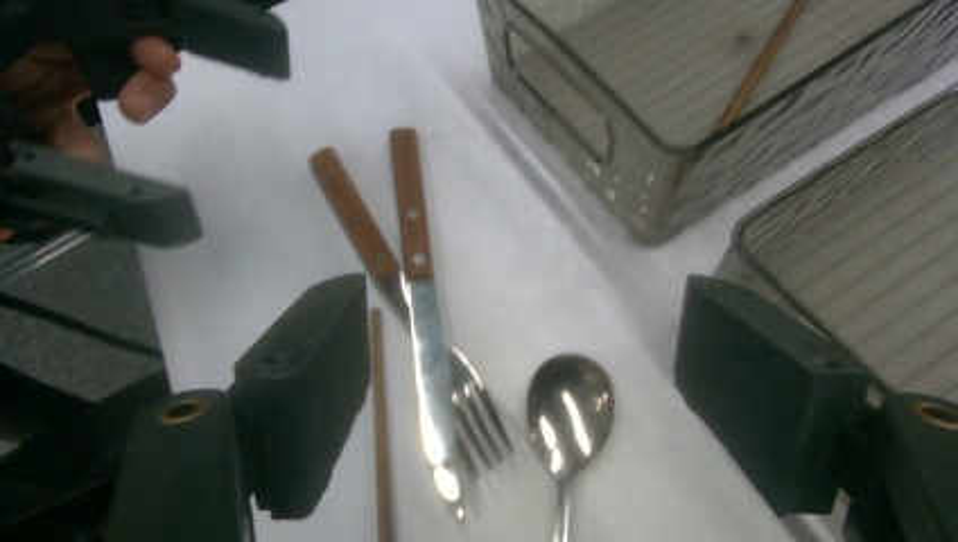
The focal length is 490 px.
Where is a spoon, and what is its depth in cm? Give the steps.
Position in the image: (570, 407)
Endpoints: (570, 355), (570, 511)
Apparent size = 511 - 355 = 156 px
Actual size ≈ 6.4 cm
Distance = focal length · actual size / apparent size = 490 · 6.4 / 156 = 20.1 cm
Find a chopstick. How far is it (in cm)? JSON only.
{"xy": [385, 479], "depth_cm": 21.5}
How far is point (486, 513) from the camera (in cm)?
20.4
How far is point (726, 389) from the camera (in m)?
0.085
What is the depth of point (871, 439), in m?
0.064
